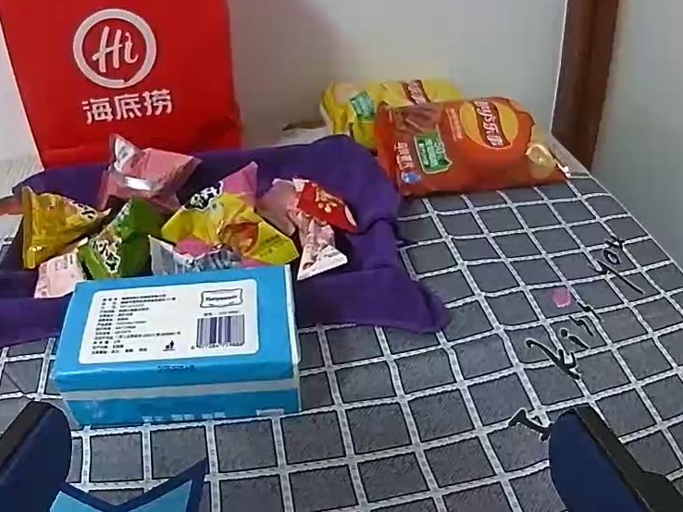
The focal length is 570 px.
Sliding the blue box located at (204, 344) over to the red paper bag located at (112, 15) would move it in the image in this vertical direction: up.
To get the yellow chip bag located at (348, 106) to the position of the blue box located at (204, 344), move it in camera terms 10.5 cm left, 21.3 cm down and 27.5 cm back.
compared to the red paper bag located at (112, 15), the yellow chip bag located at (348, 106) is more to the right in this shot.
